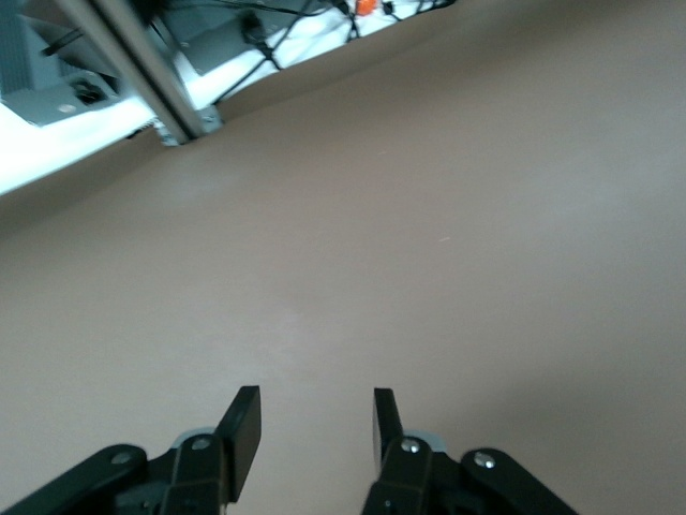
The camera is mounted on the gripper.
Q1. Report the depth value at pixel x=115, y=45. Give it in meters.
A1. I'd estimate 0.379m.

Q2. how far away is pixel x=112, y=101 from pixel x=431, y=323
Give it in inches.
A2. Straight line: 20.2in.

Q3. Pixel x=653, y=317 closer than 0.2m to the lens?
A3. nope

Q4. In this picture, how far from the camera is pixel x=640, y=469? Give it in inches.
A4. It's about 15.7in away.

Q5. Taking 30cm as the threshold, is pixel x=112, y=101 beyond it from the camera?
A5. yep

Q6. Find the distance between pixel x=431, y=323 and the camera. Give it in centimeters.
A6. 45.1cm.

